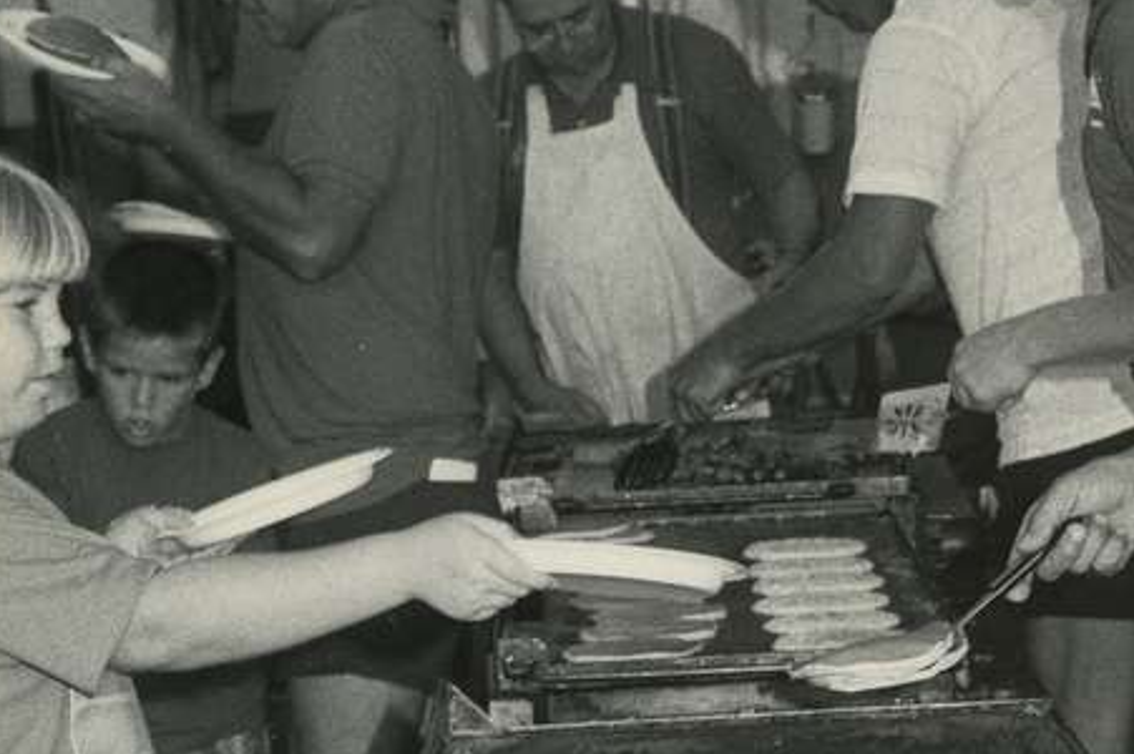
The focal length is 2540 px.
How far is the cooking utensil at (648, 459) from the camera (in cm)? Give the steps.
Opposite edges: (619, 459), (681, 459)
True size ≈ 9.5 cm
Apparent size = 681 - 619 = 62 px
Depth = focal length · true size / apparent size = 2540 · 9.5 / 62 = 389.2 cm
